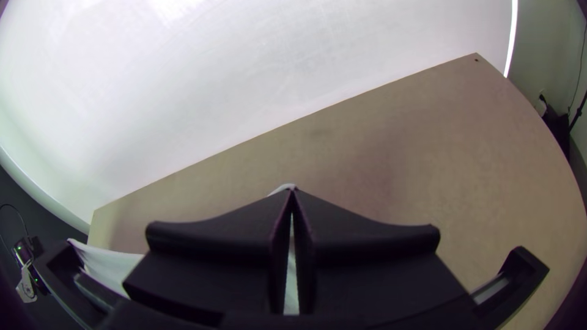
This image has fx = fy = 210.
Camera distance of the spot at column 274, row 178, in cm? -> Maybe 25.8 centimeters.
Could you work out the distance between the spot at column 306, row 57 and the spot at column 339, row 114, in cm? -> They're about 9.0 centimeters apart.
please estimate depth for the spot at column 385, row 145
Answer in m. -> That's 0.220 meters.
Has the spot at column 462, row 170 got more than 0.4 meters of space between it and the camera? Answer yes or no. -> No
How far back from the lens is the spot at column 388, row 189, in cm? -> I'd estimate 19.0 centimeters.
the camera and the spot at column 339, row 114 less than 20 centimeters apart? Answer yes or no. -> No
